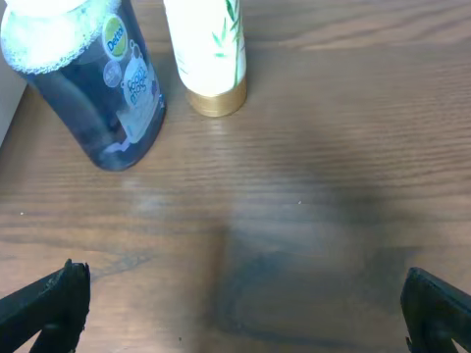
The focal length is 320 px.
State the lateral offset of the bottle at x=74, y=49 with respect to the gripper tips. Measure in centimetres. Tell me briefly.
=> 8.2 cm left.
How far ahead along the tool axis is the bottle at x=74, y=49 from the TCP? Measure in centimetres. Tell me briefly.
=> 9.0 cm in the pointing direction.
Up-down offset from the TCP line to the bottle at x=74, y=49, per the wrist camera? Measure in centimetres. Tell me briefly.
=> 6.3 cm up relative to the gripper axis.
